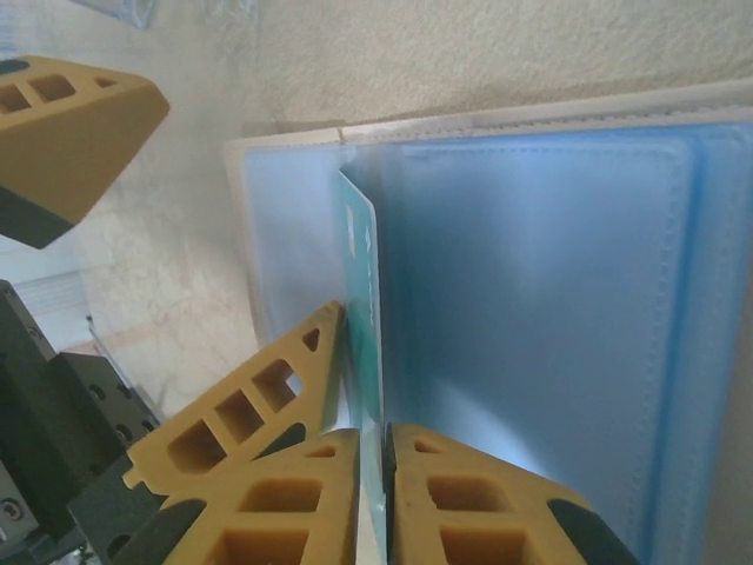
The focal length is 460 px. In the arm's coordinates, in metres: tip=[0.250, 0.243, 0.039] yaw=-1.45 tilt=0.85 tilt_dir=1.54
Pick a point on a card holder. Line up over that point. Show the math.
Card holder: at (541, 294)
Spot straight below the gripper: (460, 396)
Error right in the image: about 0.018 m
Error up in the image: about 0.032 m
Image right, in the arm's axes = (cos(yaw), sin(yaw)) = (cos(-1.45), sin(-1.45)) = (0.121, -0.993)
Image up, in the arm's axes = (-sin(yaw), cos(yaw)) = (0.993, 0.121)
Move = error right * image right + error up * image up = 0.018 * (0.121, -0.993) + 0.032 * (0.993, 0.121) = (0.034, -0.014) m
Target = tip + move = (0.250, 0.243) + (0.034, -0.014) = (0.284, 0.229) m
Distance to move = sqrt(0.034^2 + (-0.014)^2) = 0.037 m
Lined up before moving (within 0.02 m)? 0.037 >= 0.02, so no
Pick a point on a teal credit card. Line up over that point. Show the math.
Teal credit card: at (362, 271)
Spot straight below the gripper: (460, 396)
Error right in the image: about -0.022 m
Error up in the image: about 0.029 m
Image right, in the arm's axes = (cos(yaw), sin(yaw)) = (cos(-1.45), sin(-1.45)) = (0.121, -0.993)
Image up, in the arm's axes = (-sin(yaw), cos(yaw)) = (0.993, 0.121)
Move = error right * image right + error up * image up = -0.022 * (0.121, -0.993) + 0.029 * (0.993, 0.121) = (0.026, 0.025) m
Target = tip + move = (0.250, 0.243) + (0.026, 0.025) = (0.276, 0.268) m
Distance to move = sqrt(0.026^2 + 0.025^2) = 0.036 m
Lined up before moving (within 0.02 m)? 0.036 >= 0.02, so no
